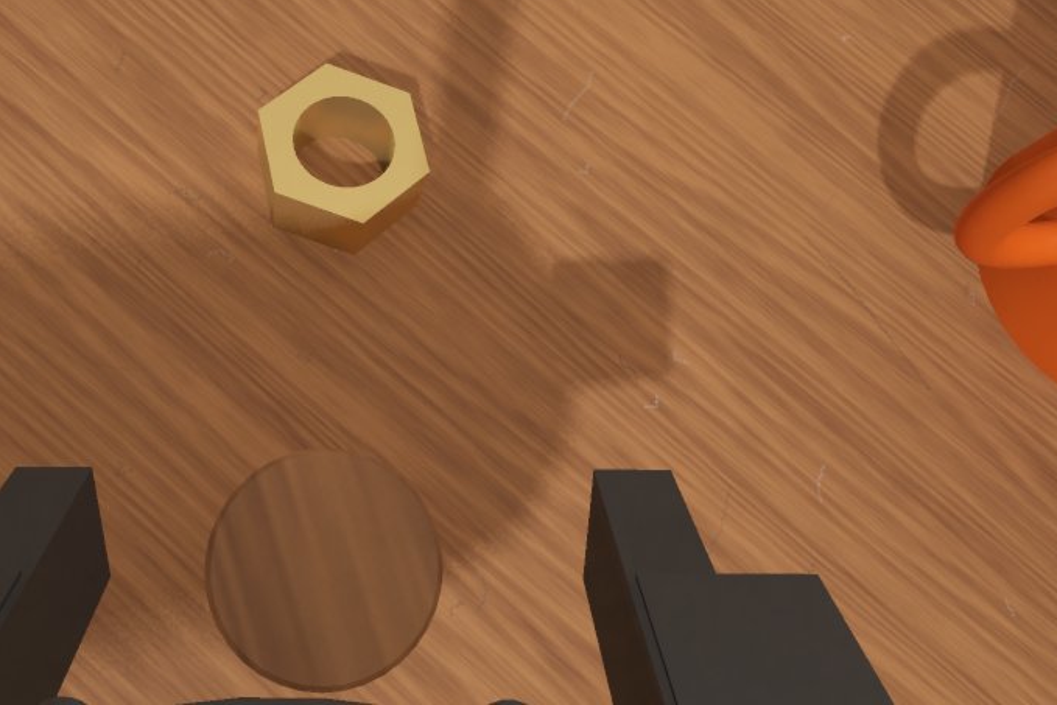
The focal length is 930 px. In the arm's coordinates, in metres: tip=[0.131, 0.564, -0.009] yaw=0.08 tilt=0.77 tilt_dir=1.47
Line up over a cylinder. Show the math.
Cylinder: at (323, 570)
Going straight down, the gripper lands at: (328, 537)
Offset right in the image ≈ 0.000 m
Offset up in the image ≈ -0.006 m
Image right, in the arm's axes = (cos(yaw), sin(yaw)) = (cos(0.08), sin(0.08)) = (0.997, 0.080)
Image up, in the arm's axes = (-sin(yaw), cos(yaw)) = (-0.080, 0.997)
Move = offset right * image right + offset up * image up = 0.000 * (0.997, 0.080) + (-0.006) * (-0.080, 0.997) = (0.000, -0.006) m
New position = tip + move = (0.131, 0.564) + (0.000, -0.006) = (0.131, 0.558) m
Length of the move = sqrt(0.000^2 + (-0.006)^2) = 0.006 m
Lined up to begin with (within 0.02 m)? 0.006 < 0.02, so yes
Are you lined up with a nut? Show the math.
Nut: at (358, 122)
Going straight down, the gripper lands at: (328, 537)
Offset right in the image ≈ 0.005 m
Offset up in the image ≈ 0.090 m
Image right, in the arm's axes = (cos(yaw), sin(yaw)) = (cos(0.08), sin(0.08)) = (0.997, 0.080)
Image up, in the arm's axes = (-sin(yaw), cos(yaw)) = (-0.080, 0.997)
Move = offset right * image right + offset up * image up = 0.005 * (0.997, 0.080) + 0.090 * (-0.080, 0.997) = (-0.002, 0.090) m
New position = tip + move = (0.131, 0.564) + (-0.002, 0.090) = (0.129, 0.654) m
Length of the move = sqrt((-0.002)^2 + 0.090^2) = 0.090 m
Lined up (within 0.02 m)? 0.090 >= 0.02, so no
